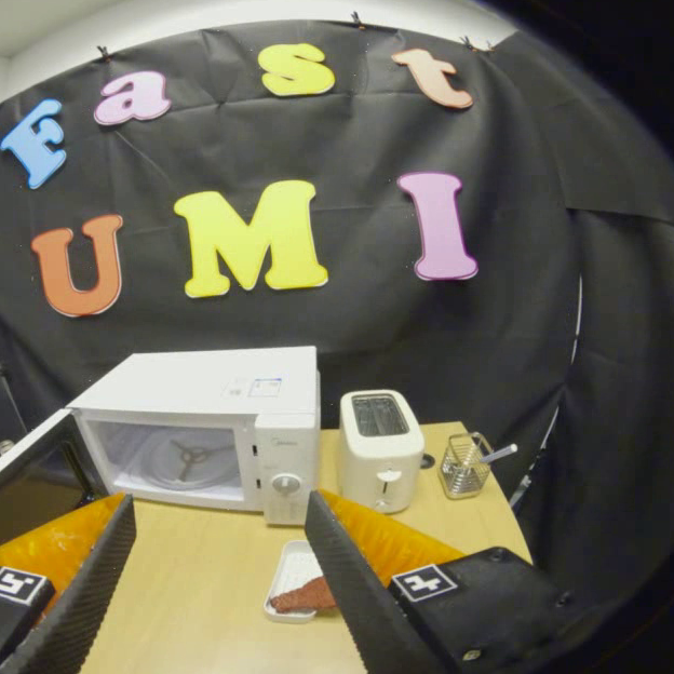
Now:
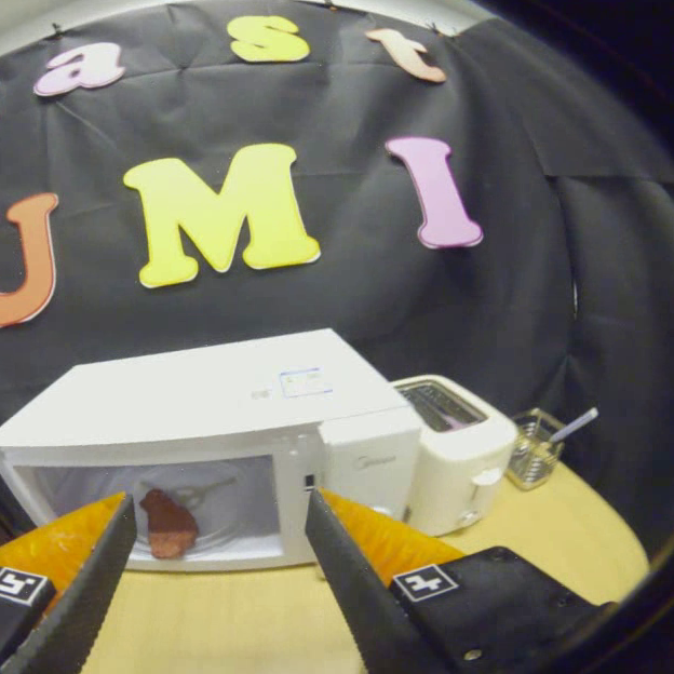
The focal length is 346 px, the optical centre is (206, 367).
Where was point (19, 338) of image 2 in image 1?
[93, 326]
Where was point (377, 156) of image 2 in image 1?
[390, 190]
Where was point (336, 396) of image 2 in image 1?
[277, 400]
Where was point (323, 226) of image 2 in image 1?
[333, 255]
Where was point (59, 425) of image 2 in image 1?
[116, 398]
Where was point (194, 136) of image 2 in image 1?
[231, 170]
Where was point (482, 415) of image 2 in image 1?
[407, 427]
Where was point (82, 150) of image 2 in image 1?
[140, 178]
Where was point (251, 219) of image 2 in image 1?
[273, 248]
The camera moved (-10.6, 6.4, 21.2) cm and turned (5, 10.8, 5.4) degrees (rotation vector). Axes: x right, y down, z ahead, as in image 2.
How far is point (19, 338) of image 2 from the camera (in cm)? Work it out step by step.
In image 1: (93, 326)
Lens distortion: too large to triangulate
Depth ≈ 70.6 cm
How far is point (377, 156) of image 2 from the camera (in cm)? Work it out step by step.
In image 1: (390, 190)
Lens distortion: too large to triangulate
Depth ≈ 55.7 cm
